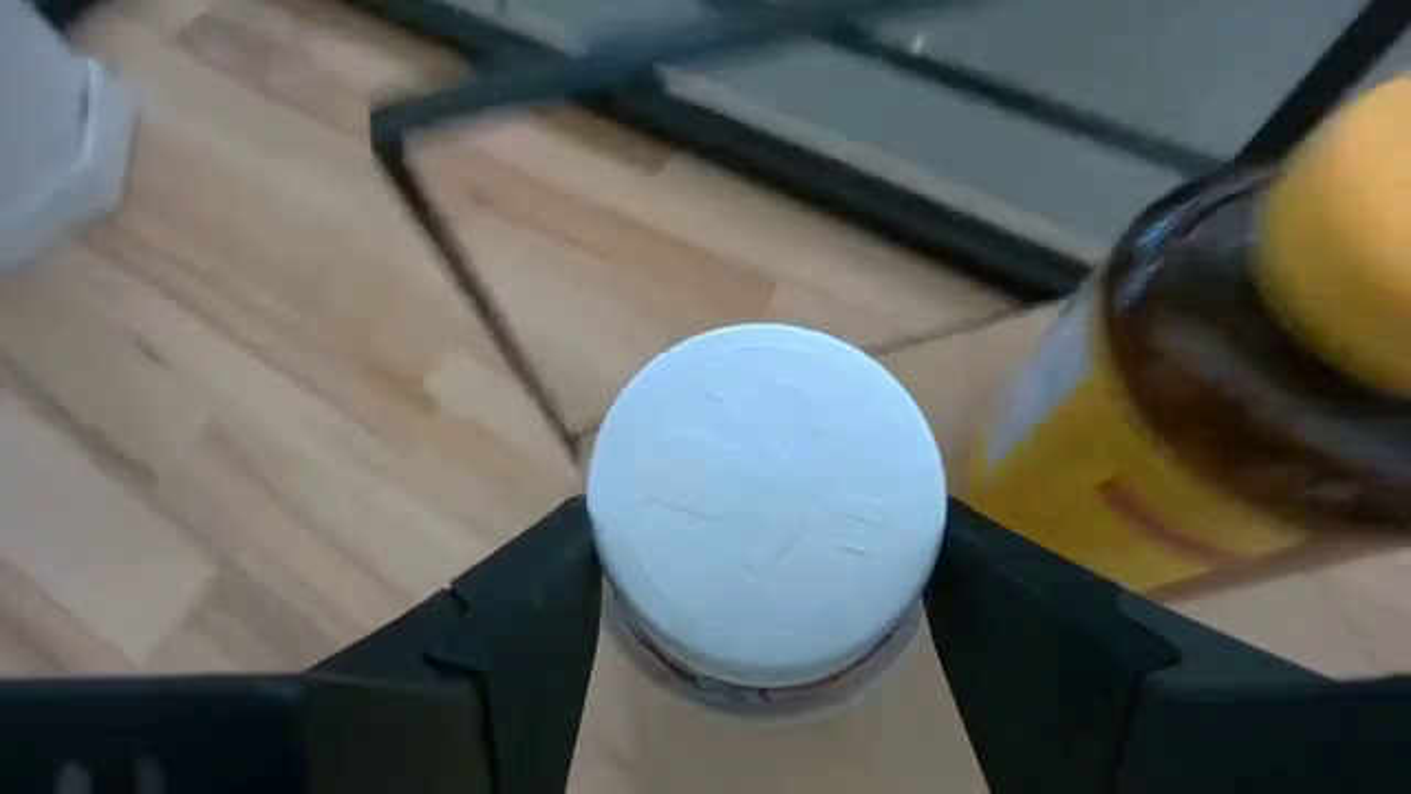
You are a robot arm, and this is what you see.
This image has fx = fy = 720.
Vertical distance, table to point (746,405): 16.4 cm
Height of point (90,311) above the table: 0.0 cm
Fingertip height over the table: 14.9 cm
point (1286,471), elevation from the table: 14.4 cm
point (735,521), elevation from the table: 16.4 cm
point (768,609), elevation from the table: 16.3 cm
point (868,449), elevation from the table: 16.4 cm
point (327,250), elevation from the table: 0.0 cm
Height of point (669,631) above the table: 16.2 cm
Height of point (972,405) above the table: 4.3 cm
